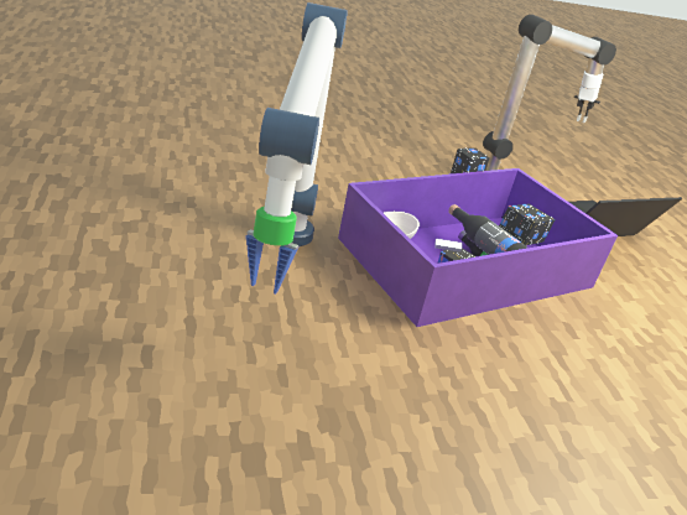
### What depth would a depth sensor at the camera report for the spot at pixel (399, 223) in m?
1.76

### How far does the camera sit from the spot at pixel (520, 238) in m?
1.68

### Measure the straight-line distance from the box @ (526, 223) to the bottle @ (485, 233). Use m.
0.11

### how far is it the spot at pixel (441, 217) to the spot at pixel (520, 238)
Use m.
0.29

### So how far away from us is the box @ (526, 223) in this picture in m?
1.67

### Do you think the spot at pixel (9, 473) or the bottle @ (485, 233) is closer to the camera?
spot at pixel (9, 473)

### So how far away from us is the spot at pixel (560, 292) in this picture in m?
1.71

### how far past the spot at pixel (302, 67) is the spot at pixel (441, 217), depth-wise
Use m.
0.65

